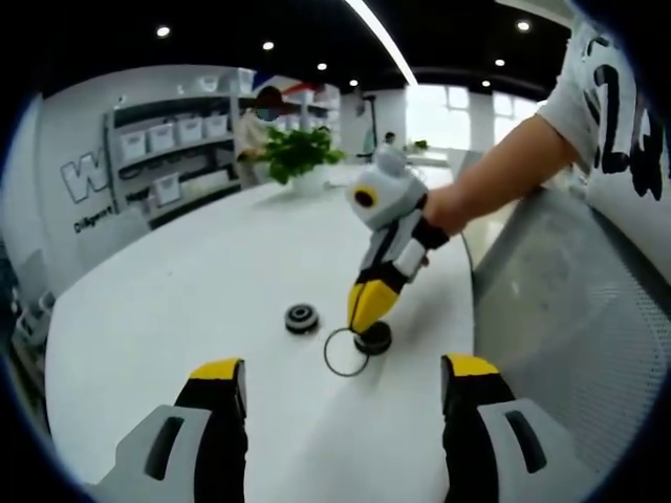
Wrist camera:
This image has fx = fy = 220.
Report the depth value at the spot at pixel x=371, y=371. 0.21 m
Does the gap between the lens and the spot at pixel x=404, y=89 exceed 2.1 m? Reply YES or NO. YES
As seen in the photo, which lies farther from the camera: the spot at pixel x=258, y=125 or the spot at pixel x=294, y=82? The spot at pixel x=294, y=82
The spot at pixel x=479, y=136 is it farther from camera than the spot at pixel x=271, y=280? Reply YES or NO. YES
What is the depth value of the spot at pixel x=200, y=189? 2.09 m
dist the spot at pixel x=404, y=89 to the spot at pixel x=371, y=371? 5.68 m
